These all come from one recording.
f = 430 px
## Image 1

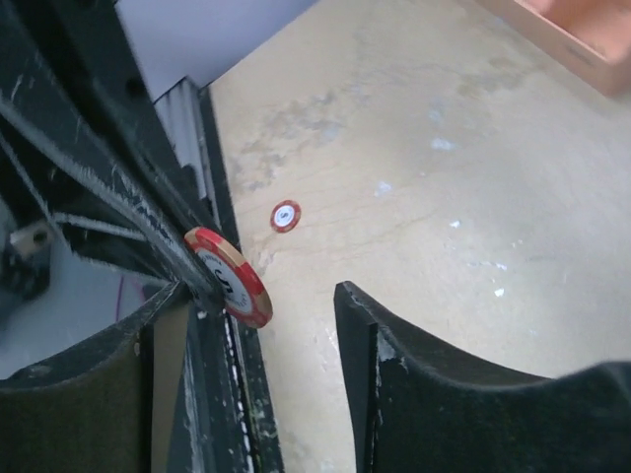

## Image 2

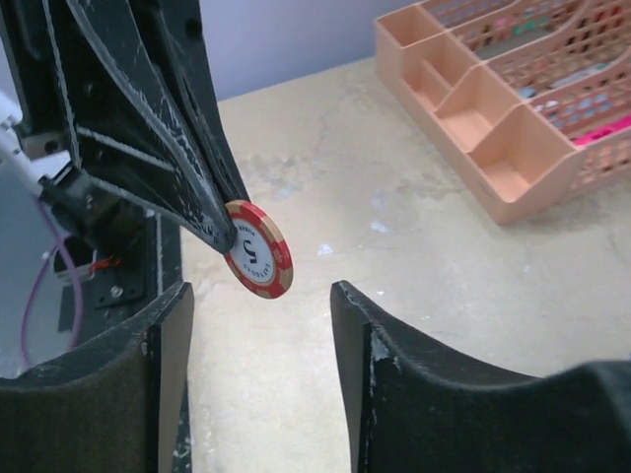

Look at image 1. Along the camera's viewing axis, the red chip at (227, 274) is 0.138 m out.
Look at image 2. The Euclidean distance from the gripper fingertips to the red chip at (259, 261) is 0.011 m.
